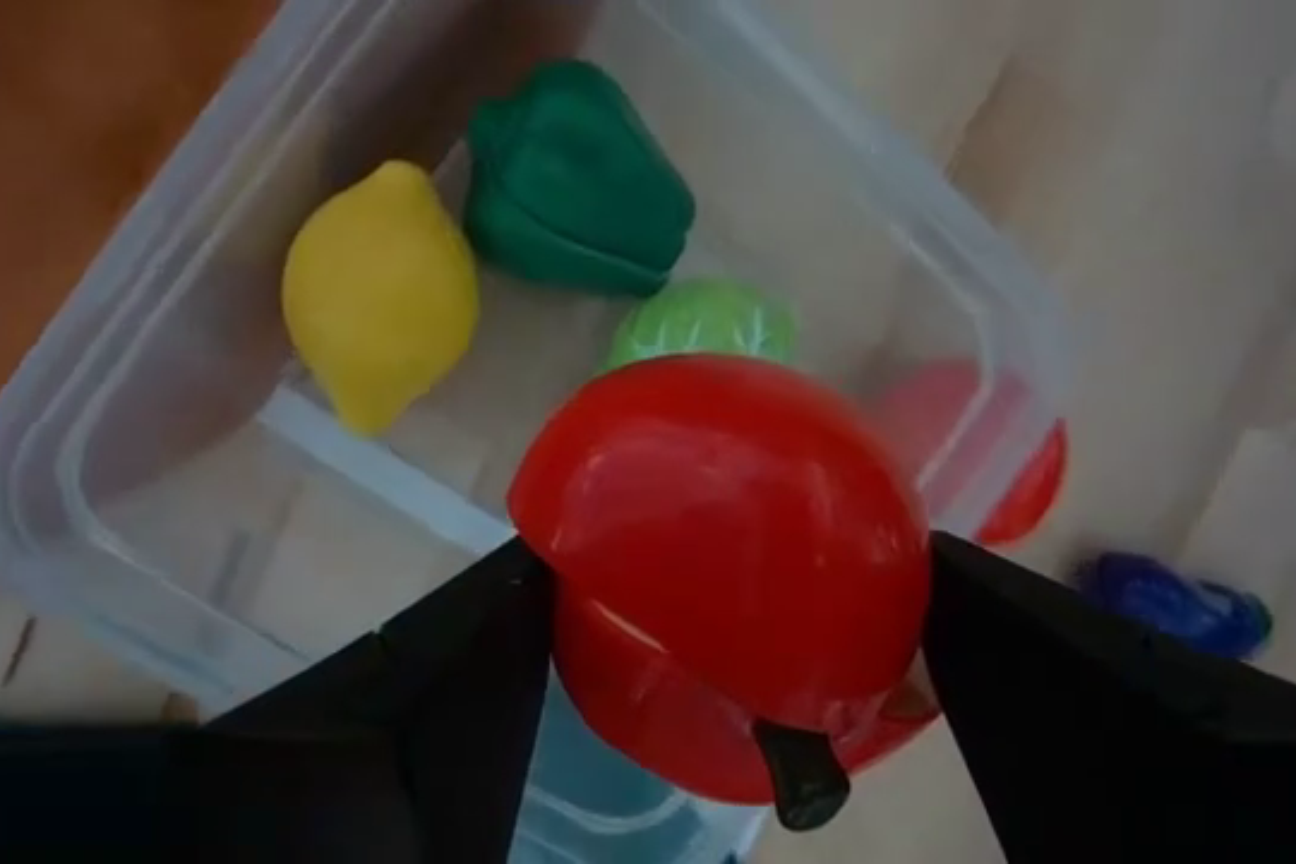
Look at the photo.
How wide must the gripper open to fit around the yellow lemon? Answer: approx. 1.8 in
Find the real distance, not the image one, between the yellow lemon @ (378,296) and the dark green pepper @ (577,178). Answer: approx. 2.0 in
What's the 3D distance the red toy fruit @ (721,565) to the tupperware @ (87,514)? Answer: approx. 5.4 in
